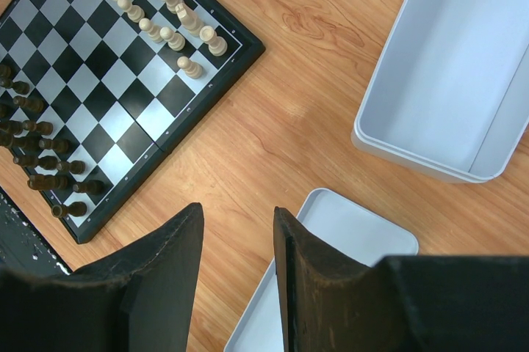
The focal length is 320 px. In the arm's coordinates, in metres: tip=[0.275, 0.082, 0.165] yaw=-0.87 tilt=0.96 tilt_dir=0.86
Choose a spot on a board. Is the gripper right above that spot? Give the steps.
Board: pixel (126, 104)
Where the gripper would land: (281, 203)
Gap right in the image ≈ -0.158 m
Gap up in the image ≈ 0.102 m
Image right, in the arm's axes = (cos(yaw), sin(yaw)) = (cos(-0.87), sin(-0.87)) = (0.645, -0.764)
Image up, in the arm's axes = (-sin(yaw), cos(yaw)) = (0.764, 0.645)
Move = gap right · image right + gap up · image up = -0.158 · (0.645, -0.764) + 0.102 · (0.764, 0.645) = (-0.024, 0.187) m
Goal = tip + move = (0.275, 0.082) + (-0.024, 0.187) = (0.251, 0.269) m
Length of the move = √((-0.024)² + 0.187²) = 0.189 m
Lined up (within 0.02 m)? 0.189 ≥ 0.02, so no
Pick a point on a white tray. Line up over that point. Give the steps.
White tray: pixel (472, 54)
Where the gripper would land: (281, 203)
Gap right in the image ≈ 0.163 m
Gap up in the image ≈ 0.123 m
Image right, in the arm's axes = (cos(yaw), sin(yaw)) = (cos(-0.87), sin(-0.87)) = (0.645, -0.764)
Image up, in the arm's axes = (-sin(yaw), cos(yaw)) = (0.764, 0.645)
Move = gap right · image right + gap up · image up = 0.163 · (0.645, -0.764) + 0.123 · (0.764, 0.645) = (0.199, -0.045) m
Goal = tip + move = (0.275, 0.082) + (0.199, -0.045) = (0.474, 0.037) m
Length of the move = √(0.199² + (-0.045)²) = 0.204 m
Lined up before moving (within 0.02 m)? 0.204 ≥ 0.02, so no
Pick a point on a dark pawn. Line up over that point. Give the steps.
Dark pawn: pixel (76, 209)
Where the gripper would land: (281, 203)
Gap right in the image ≈ -0.212 m
Gap up in the image ≈ -0.006 m
Image right, in the arm's axes = (cos(yaw), sin(yaw)) = (cos(-0.87), sin(-0.87)) = (0.645, -0.764)
Image up, in the arm's axes = (-sin(yaw), cos(yaw)) = (0.764, 0.645)
Move = gap right · image right + gap up · image up = -0.212 · (0.645, -0.764) + (-0.006) · (0.764, 0.645) = (-0.141, 0.158) m
Goal = tip + move = (0.275, 0.082) + (-0.141, 0.158) = (0.134, 0.240) m
Length of the move = √((-0.141)² + 0.158²) = 0.212 m
Lined up before moving (within 0.02 m)? 0.212 ≥ 0.02, so no
